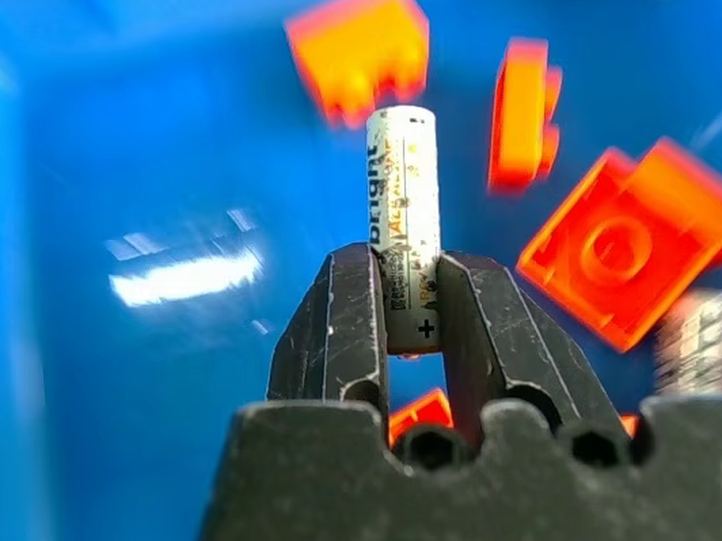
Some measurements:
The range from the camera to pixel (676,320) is 0.131 m.
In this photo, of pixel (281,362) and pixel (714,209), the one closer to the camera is pixel (281,362).
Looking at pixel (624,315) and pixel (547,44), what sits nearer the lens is pixel (624,315).
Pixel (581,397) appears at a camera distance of 0.066 m.
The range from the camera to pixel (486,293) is 0.082 m.
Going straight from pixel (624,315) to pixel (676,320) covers 0.016 m.
